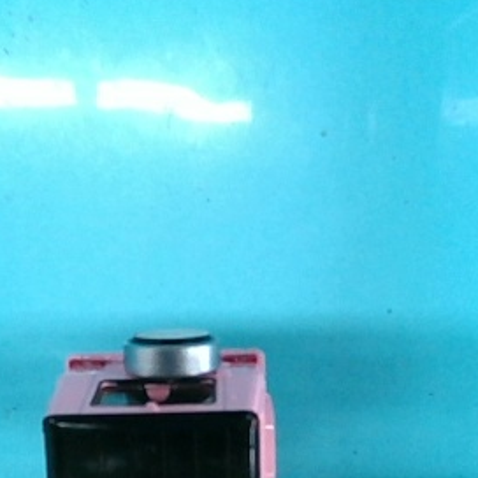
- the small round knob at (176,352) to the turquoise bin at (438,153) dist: 13.5cm
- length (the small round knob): 2.1cm
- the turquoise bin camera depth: 23.2cm
